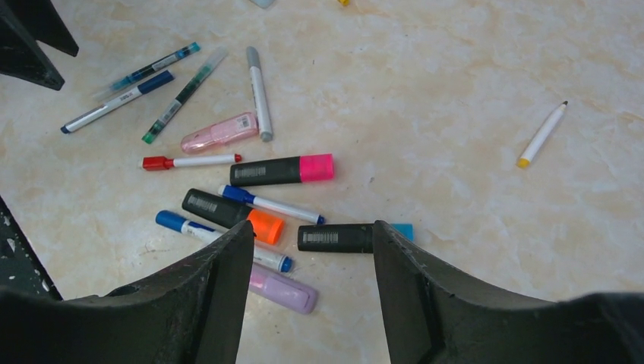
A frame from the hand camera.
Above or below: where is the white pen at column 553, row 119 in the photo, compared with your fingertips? Above.
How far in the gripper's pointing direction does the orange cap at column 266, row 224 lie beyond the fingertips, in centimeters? About 9.0 centimeters.
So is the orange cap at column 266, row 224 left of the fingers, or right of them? Left.
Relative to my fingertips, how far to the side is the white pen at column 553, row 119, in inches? Right by 9.3 inches.
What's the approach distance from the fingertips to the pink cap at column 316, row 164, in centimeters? About 14.1 centimeters.
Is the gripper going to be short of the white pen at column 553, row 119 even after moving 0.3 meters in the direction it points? Nope.
